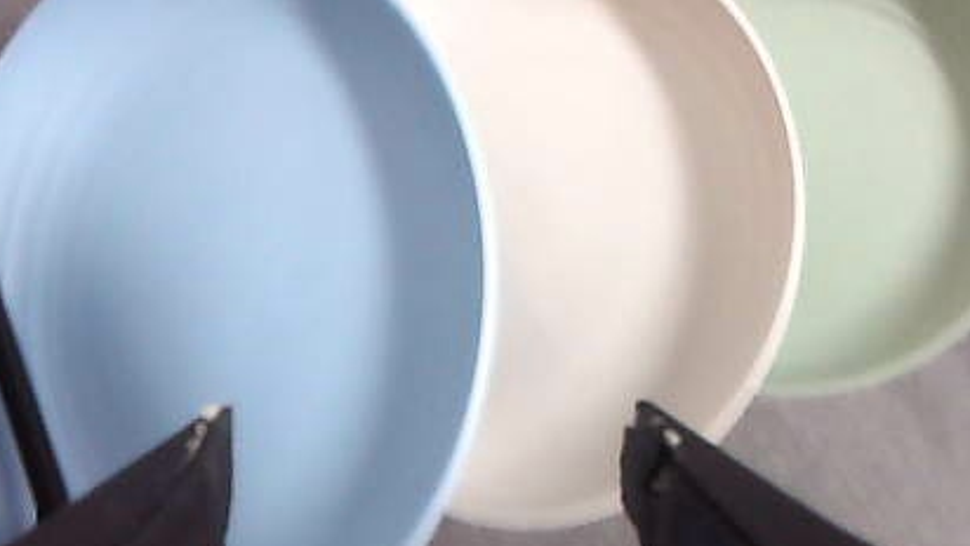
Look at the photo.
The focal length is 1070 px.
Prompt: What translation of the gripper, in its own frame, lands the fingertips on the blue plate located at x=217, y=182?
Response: Left: 6.2 centimetres, then down: 2.5 centimetres, then forward: 17.8 centimetres.

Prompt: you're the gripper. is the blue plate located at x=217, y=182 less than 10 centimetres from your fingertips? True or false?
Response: False.

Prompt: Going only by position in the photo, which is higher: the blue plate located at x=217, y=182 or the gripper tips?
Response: The blue plate located at x=217, y=182.

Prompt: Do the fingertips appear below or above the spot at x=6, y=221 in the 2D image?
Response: Below.

